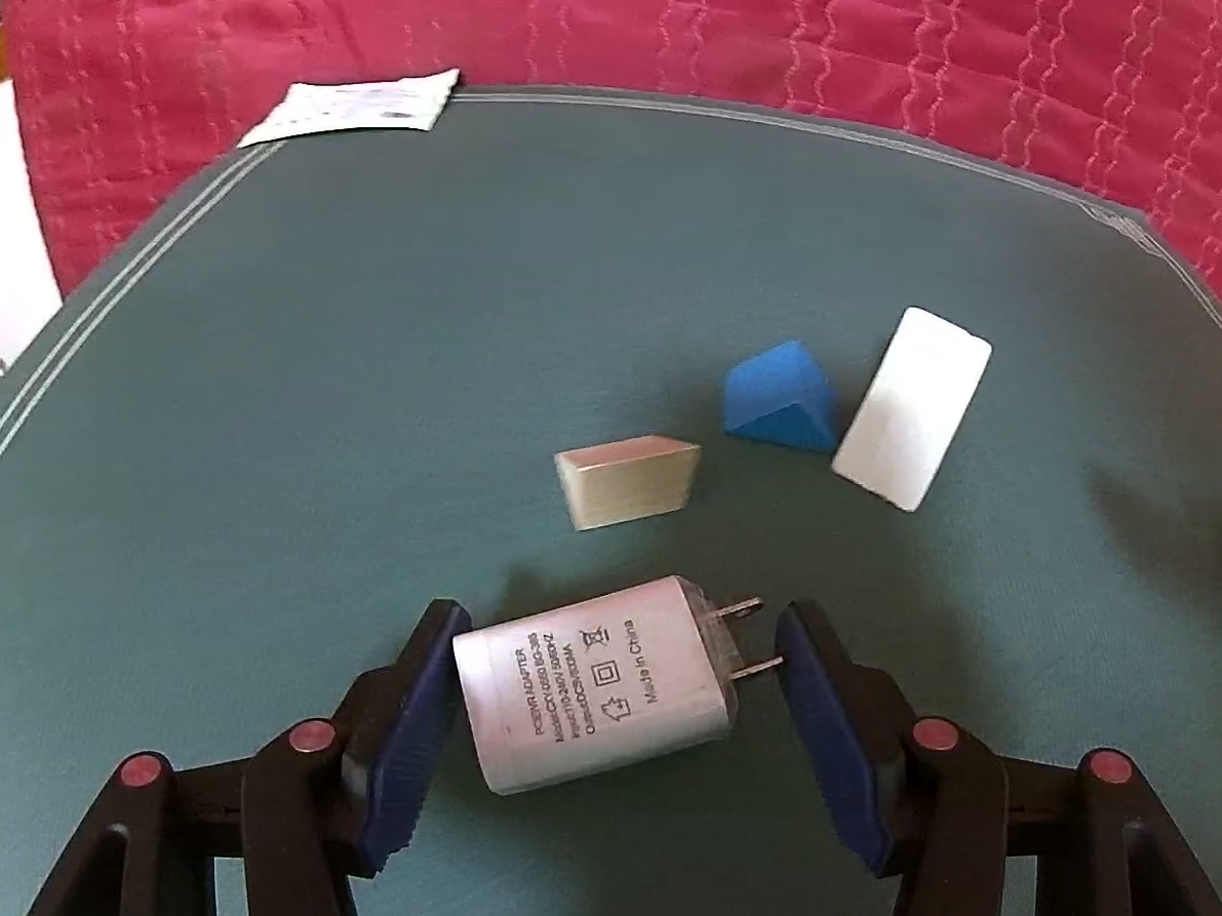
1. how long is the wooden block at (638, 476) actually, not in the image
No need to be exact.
about 35 mm
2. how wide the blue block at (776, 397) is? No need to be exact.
about 35 mm
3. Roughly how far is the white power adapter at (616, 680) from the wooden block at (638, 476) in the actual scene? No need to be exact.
about 69 mm
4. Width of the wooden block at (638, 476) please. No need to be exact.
about 22 mm
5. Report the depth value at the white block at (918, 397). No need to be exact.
about 178 mm
